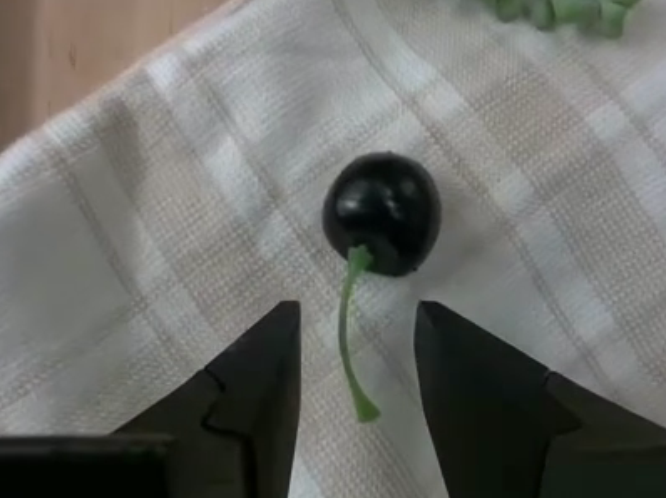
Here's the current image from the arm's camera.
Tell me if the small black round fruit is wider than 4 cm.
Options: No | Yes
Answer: No
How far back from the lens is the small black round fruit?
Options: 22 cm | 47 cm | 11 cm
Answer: 11 cm
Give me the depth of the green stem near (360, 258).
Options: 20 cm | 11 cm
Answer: 11 cm
